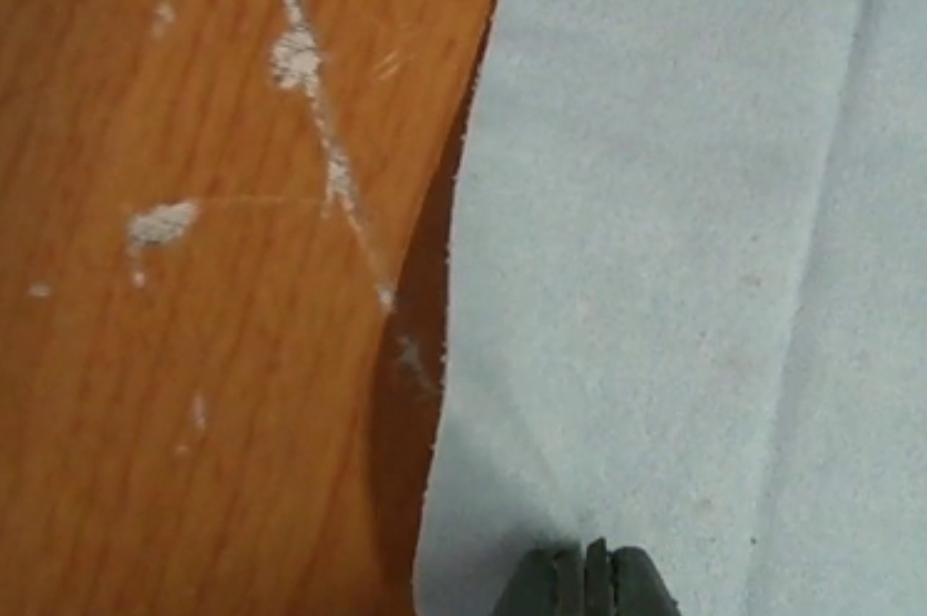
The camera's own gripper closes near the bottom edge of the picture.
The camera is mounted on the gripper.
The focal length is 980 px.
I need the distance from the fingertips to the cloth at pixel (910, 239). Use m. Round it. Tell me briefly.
Around 0.05 metres to the cloth at pixel (910, 239).

